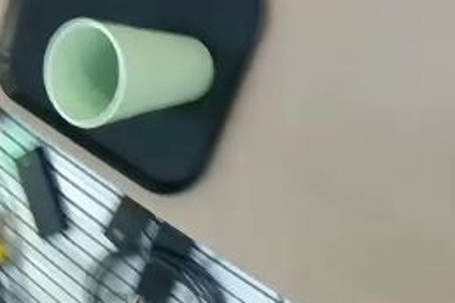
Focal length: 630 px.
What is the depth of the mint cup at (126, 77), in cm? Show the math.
Actual span: about 8.0 cm
Opposite edges: (119, 120), (135, 28)
Apparent span = sqrt((135 - 119)^2 + (120 - 28)^2) = 93 px
Depth = focal length * actual span / apparent span = 630 * 8.0 / 93 = 54.2 cm
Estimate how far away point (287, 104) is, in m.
0.601
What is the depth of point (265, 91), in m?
0.610
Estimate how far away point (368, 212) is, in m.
0.582
